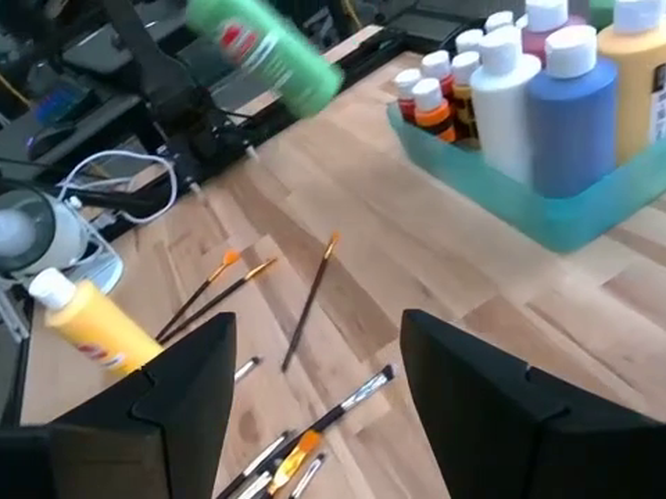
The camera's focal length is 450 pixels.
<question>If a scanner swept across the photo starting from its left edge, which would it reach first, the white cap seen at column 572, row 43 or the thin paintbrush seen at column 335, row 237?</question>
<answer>the thin paintbrush</answer>
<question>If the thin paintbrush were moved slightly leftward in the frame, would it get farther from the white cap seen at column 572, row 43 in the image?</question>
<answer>yes</answer>
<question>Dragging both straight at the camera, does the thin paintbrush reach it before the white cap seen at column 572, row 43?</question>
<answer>no</answer>
